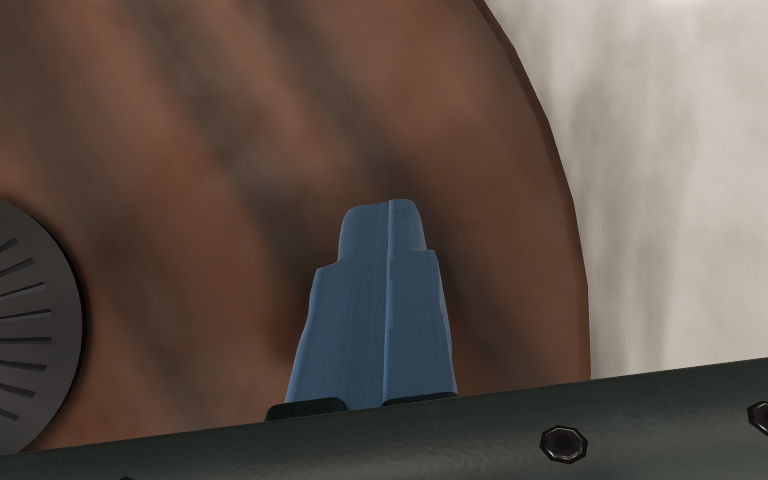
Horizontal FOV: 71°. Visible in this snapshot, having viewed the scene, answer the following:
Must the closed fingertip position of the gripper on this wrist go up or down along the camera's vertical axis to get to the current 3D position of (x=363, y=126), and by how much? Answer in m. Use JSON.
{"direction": "up", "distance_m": 0.034}

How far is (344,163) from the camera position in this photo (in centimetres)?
17.2

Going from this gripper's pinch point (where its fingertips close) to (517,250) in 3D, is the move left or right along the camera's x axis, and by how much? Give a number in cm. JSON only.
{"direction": "right", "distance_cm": 4.1}

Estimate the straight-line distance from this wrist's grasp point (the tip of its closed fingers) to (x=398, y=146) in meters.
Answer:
0.034

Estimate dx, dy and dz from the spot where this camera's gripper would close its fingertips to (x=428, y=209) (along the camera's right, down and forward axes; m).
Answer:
(0.013, -0.008, 0.017)

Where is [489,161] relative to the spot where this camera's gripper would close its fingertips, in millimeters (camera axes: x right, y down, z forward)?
(32, -23, 17)

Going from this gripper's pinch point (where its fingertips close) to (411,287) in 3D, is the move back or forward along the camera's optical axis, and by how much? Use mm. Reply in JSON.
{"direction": "back", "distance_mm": 44}

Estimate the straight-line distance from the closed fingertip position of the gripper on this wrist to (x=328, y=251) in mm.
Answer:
26

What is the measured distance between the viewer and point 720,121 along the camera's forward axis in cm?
19.9

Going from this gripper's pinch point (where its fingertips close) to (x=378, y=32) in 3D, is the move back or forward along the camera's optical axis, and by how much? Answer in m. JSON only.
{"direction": "forward", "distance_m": 0.022}

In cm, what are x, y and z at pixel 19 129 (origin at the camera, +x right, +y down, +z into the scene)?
(-12.0, -3.6, 17.9)

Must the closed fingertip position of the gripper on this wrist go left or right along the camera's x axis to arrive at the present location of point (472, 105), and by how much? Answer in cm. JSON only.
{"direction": "right", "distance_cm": 2.7}

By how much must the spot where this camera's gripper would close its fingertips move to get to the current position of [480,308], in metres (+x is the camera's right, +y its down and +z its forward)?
(0.029, 0.023, 0.014)

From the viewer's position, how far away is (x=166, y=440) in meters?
0.068

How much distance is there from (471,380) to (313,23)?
0.407 feet

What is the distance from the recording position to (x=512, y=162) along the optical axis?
17.0 centimetres

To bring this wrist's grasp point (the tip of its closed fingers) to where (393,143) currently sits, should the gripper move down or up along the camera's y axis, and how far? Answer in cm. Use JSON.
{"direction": "up", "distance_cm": 2.9}

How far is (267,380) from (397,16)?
0.123 metres

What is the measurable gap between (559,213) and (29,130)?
6.83 inches

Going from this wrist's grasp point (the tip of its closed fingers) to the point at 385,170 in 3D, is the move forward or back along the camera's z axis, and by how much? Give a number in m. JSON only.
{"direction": "forward", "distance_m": 0.019}
